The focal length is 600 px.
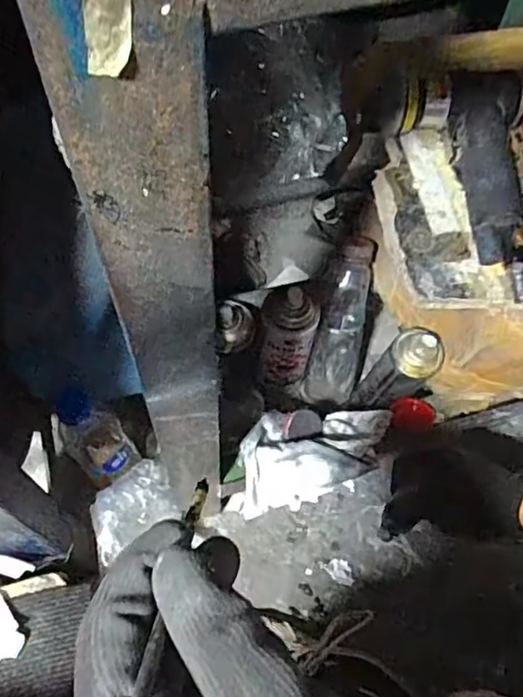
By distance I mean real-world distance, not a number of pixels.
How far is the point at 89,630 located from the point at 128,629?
0.038 feet

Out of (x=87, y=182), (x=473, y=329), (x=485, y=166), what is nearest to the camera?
(x=87, y=182)

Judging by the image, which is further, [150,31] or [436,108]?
[436,108]

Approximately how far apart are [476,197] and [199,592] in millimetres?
378

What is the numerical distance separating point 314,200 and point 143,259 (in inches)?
26.94

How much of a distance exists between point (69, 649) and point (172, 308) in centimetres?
34.0

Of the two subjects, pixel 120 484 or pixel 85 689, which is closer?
pixel 85 689

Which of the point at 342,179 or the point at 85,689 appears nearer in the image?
the point at 85,689

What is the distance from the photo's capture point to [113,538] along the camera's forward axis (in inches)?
21.69

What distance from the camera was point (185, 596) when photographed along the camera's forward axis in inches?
6.69

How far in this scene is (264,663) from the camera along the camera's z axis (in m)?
0.153

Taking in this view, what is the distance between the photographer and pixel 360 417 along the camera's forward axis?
639 mm

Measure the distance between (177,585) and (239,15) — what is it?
0.165 meters

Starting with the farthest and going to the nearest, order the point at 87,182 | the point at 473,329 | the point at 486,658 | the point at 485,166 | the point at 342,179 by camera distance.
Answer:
1. the point at 342,179
2. the point at 486,658
3. the point at 473,329
4. the point at 485,166
5. the point at 87,182

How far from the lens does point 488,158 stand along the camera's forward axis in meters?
0.468

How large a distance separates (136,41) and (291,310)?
0.483 m

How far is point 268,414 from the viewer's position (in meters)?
0.618

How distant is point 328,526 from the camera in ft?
2.323

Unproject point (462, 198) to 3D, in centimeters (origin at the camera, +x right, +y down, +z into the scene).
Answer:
(15.6, -11.6, 48.9)

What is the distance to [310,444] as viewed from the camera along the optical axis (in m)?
0.570

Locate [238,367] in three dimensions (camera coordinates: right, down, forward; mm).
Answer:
(-29, 24, 713)

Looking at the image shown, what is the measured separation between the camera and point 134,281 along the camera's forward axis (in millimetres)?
264

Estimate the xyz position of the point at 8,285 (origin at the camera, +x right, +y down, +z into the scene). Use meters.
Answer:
(-0.209, -0.051, 0.485)
